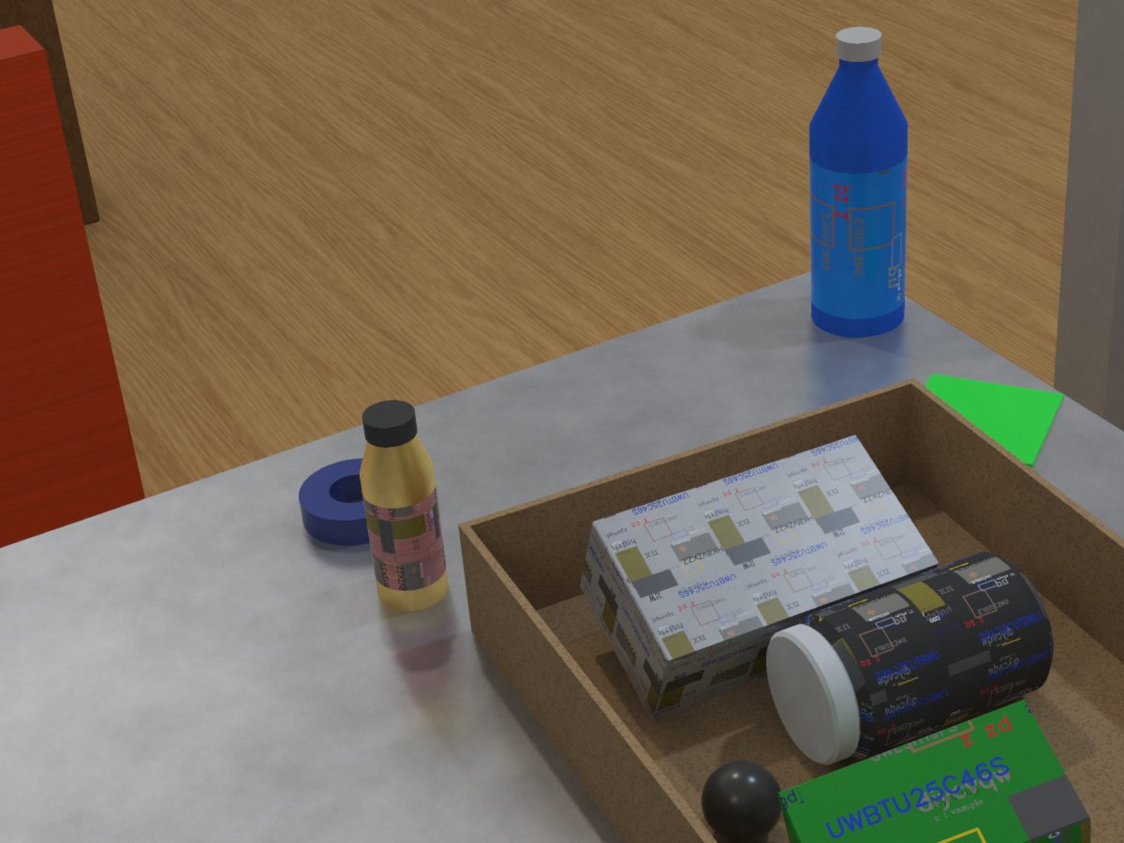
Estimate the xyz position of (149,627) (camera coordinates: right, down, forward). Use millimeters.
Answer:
(-244, 121, 1167)

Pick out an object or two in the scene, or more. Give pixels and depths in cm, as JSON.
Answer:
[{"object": "box", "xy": [743, 569], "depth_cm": 104.4}, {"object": "bottle", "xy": [402, 510], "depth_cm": 112.3}]

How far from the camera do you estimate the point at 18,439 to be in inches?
102.40

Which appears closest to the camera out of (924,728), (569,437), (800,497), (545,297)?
(924,728)

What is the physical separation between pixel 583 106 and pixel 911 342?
9.287 feet

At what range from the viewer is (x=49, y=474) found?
8.680ft

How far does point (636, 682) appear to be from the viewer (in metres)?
1.060

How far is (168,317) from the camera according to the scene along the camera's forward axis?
3.472 meters

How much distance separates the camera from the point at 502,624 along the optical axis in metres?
1.075

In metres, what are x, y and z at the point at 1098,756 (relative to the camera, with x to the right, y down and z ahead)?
(0.273, 0.171, 1.007)

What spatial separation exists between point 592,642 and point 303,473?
0.274 meters

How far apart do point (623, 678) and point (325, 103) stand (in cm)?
332.3

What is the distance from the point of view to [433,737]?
1063 millimetres

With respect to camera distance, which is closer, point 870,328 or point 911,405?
point 911,405

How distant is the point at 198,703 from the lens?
1.103 m

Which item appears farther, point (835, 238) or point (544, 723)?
point (835, 238)

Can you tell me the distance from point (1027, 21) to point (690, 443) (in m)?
3.334

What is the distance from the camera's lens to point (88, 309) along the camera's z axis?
2.569 meters
